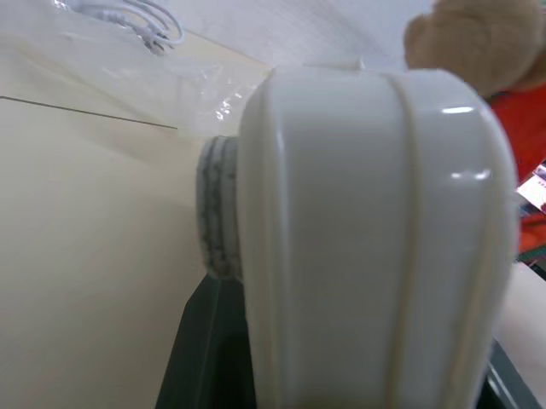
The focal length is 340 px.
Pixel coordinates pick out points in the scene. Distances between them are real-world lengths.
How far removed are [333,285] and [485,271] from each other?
0.024 metres

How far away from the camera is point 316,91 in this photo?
6.1 cm

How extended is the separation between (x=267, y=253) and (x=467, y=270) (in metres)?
0.032

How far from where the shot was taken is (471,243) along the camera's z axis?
0.052 m

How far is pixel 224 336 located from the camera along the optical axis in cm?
6.1

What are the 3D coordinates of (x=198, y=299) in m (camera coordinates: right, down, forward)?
(-0.015, 0.019, 0.068)

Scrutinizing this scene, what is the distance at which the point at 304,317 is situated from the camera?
55mm

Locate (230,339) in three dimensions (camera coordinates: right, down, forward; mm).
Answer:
(-8, 24, 61)

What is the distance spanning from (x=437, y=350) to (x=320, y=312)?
2.0 cm

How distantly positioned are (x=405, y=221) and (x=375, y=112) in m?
0.019

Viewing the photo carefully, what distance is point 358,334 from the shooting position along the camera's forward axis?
5.5 cm

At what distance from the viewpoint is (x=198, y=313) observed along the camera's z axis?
0.065m

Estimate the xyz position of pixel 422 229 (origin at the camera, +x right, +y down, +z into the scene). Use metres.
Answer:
(0.023, 0.004, 0.052)

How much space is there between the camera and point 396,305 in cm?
5.4

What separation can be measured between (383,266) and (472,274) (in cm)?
1.4

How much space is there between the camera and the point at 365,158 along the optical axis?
5.4 centimetres

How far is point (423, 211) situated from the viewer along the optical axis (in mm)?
52
